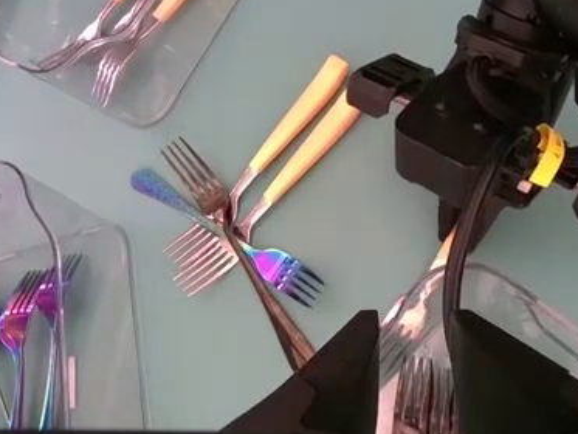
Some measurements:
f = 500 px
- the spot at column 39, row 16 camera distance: 21.0 in
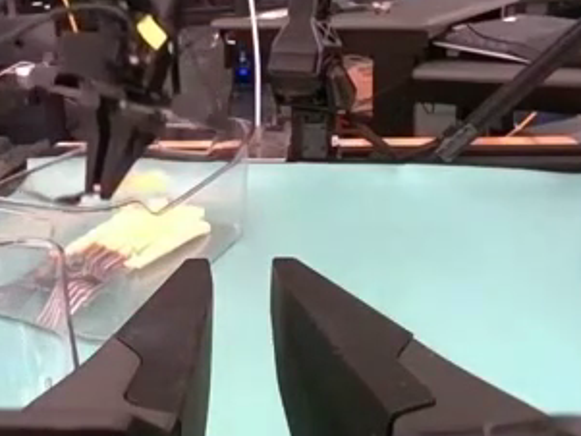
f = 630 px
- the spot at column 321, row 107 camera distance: 28.9 in
